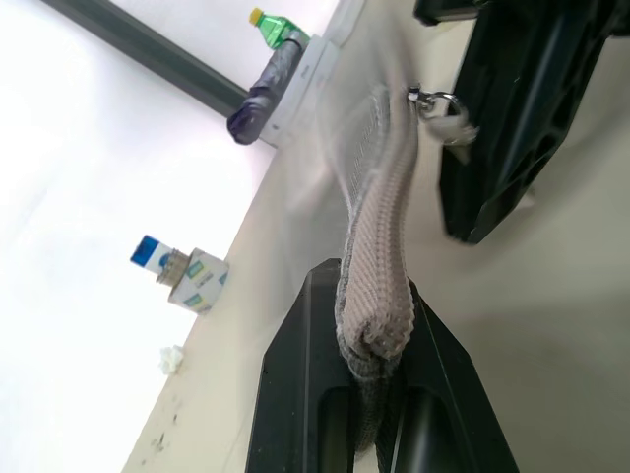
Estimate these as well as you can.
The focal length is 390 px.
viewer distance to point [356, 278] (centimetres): 6.4
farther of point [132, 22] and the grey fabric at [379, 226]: point [132, 22]
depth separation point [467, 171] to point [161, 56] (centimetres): 76.5
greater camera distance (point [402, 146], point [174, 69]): point [174, 69]
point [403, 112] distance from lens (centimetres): 10.2
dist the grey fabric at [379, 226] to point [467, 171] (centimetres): 6.0
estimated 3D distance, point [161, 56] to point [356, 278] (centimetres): 98.5
